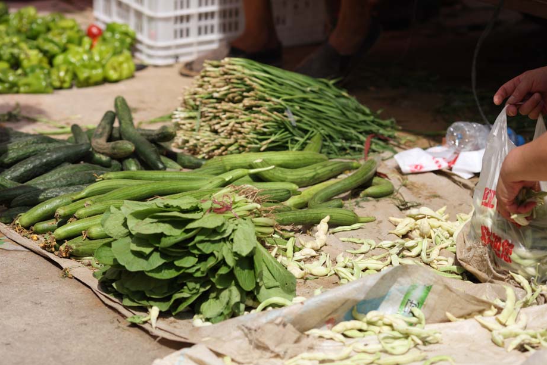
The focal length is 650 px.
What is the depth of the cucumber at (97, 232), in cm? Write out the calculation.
Endpoints: (85, 234), (107, 234)
Real size ≈ 12.2 cm
Size in pixels = 107 - 85 = 22 px
Distance from the camera = focal length × real size / size in pixels = 650 × 12.2 / 22 = 360.5 cm
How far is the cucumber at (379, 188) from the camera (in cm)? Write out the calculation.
Endpoints: (362, 190), (393, 192)
Real size ≈ 22.4 cm
Size in pixels = √((393 - 362)² + (192 - 190)²) = 31 px
Distance from the camera = focal length × real size / size in pixels = 650 × 22.4 / 31 = 469.7 cm
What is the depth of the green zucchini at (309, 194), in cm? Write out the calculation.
Endpoints: (289, 207), (336, 178)
Real size ≈ 36.4 cm
Size in pixels = √((336 - 289)² + (207 - 178)²) = 55 px
Distance from the camera = focal length × real size / size in pixels = 650 × 36.4 / 55 = 430.2 cm
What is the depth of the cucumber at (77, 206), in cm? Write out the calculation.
Endpoints: (54, 216), (95, 201)
Real size ≈ 25.8 cm
Size in pixels = √((95 - 54)² + (216 - 201)²) = 44 px
Distance from the camera = focal length × real size / size in pixels = 650 × 25.8 / 44 = 381.1 cm
